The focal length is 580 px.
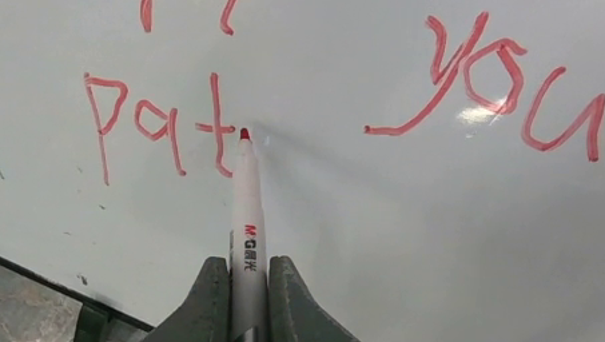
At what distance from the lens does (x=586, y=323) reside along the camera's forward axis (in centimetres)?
19.7

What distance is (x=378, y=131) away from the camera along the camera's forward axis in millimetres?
183

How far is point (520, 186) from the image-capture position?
0.179 metres

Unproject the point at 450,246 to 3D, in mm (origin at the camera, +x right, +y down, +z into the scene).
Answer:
(49, 26, 197)

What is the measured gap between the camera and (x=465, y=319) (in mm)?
211

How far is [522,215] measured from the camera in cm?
18.3

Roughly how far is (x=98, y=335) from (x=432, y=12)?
0.682 ft

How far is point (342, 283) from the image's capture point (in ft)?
0.721

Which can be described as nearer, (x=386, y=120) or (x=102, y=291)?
(x=386, y=120)

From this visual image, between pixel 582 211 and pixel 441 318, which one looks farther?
pixel 441 318

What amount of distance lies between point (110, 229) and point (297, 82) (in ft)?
0.372

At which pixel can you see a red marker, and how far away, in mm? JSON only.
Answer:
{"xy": [245, 214], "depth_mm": 158}

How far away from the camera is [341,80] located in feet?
0.582

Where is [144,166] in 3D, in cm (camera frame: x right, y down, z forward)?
(-6.1, -0.2, 21.8)

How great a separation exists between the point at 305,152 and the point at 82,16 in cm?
8.8

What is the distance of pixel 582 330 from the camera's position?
0.654 ft

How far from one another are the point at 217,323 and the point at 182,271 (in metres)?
0.151

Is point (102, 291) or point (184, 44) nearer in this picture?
point (184, 44)
